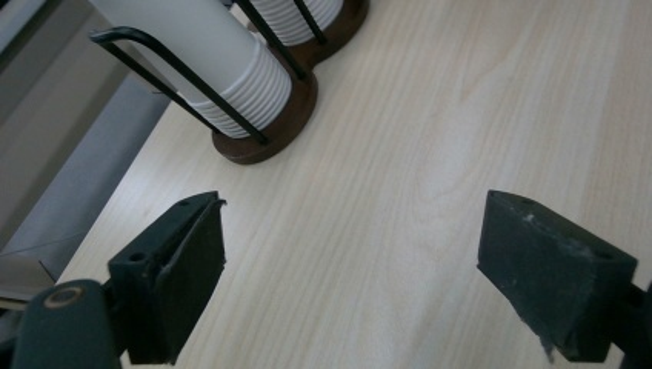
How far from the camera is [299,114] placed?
0.842 feet

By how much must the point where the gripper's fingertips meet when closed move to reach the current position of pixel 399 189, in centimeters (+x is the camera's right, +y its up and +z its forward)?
(3.3, 0.4, 8.4)

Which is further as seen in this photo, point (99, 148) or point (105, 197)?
point (99, 148)

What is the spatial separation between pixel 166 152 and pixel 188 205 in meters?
0.297

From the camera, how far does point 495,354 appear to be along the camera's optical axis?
13.9 cm

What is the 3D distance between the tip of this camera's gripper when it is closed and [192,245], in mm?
55

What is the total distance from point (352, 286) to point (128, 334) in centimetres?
13.2

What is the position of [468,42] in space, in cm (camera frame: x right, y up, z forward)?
(9.6, 9.6, 22.3)

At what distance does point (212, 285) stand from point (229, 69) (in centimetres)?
17.7

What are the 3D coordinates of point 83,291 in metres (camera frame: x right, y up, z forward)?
(-0.045, -0.020, 0.062)

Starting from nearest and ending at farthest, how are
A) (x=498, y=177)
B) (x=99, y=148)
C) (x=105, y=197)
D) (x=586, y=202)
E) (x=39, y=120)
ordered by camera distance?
(x=586, y=202) → (x=498, y=177) → (x=39, y=120) → (x=105, y=197) → (x=99, y=148)

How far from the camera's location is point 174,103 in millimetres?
398

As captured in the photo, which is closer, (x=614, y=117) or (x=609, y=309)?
(x=609, y=309)

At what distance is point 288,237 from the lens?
0.220 m

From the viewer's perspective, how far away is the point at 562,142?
16.6cm

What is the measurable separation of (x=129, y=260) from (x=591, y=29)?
24.5cm

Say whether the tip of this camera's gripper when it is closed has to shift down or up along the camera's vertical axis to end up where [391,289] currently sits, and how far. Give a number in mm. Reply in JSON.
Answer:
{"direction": "down", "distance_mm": 47}

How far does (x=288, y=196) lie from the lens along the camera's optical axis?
9.35 inches

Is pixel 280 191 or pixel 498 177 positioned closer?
pixel 498 177

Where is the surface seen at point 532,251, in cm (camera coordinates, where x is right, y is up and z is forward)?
(4.7, -1.5, 7.6)

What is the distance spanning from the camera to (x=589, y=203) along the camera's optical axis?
14.8cm

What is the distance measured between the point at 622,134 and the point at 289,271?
0.610ft

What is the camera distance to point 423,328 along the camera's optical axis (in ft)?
0.514

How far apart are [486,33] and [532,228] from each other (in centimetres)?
19.1

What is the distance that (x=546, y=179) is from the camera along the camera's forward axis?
6.35 inches

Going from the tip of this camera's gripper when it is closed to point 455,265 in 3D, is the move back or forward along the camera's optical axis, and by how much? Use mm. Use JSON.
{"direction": "forward", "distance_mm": 49}

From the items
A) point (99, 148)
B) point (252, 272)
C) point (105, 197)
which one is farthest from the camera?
point (99, 148)
